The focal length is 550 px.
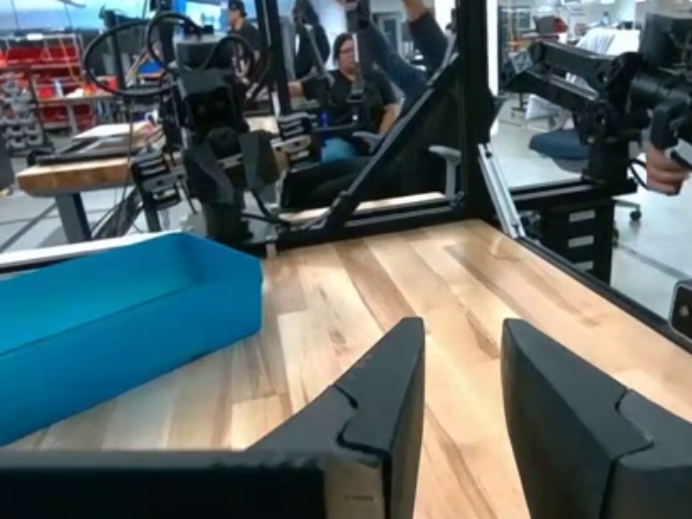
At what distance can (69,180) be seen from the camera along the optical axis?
170.1cm

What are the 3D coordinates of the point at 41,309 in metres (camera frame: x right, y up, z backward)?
(-0.301, -0.050, -0.590)

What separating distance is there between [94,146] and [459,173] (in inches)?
62.83

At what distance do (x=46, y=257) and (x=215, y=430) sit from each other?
512 millimetres

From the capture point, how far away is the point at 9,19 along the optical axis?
479.7cm

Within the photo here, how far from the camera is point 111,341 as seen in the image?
456 mm

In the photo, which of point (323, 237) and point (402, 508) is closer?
point (402, 508)

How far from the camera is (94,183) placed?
5.661 feet

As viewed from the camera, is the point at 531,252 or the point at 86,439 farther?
the point at 531,252

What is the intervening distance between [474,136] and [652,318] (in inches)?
15.31

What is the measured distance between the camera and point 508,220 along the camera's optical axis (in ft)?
2.39

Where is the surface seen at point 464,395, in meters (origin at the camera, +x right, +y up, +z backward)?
(0.090, -0.103, -0.405)

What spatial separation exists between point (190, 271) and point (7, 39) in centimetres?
524.6

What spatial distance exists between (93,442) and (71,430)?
1.14 inches

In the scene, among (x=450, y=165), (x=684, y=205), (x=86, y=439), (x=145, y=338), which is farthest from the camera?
(x=684, y=205)

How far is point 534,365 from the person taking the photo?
0.08 m

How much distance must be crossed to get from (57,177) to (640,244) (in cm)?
282.7

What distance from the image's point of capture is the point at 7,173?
5.85m

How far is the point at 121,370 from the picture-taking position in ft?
1.54

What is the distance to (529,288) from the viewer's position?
56.3 cm

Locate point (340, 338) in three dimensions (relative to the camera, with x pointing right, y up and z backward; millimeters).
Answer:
(-4, -74, -516)

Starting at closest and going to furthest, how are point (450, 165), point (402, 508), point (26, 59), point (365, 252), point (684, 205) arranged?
point (402, 508)
point (365, 252)
point (450, 165)
point (684, 205)
point (26, 59)

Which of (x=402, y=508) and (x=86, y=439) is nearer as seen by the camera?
(x=402, y=508)
